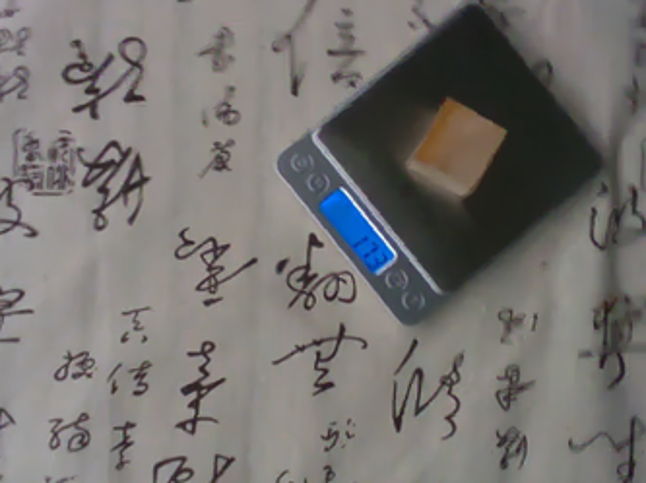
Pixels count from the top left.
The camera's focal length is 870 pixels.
Operator: Measure the width of the small wooden cube at [451, 158] from the image.
(a) 1.7 cm (b) 3.0 cm
Robot: b
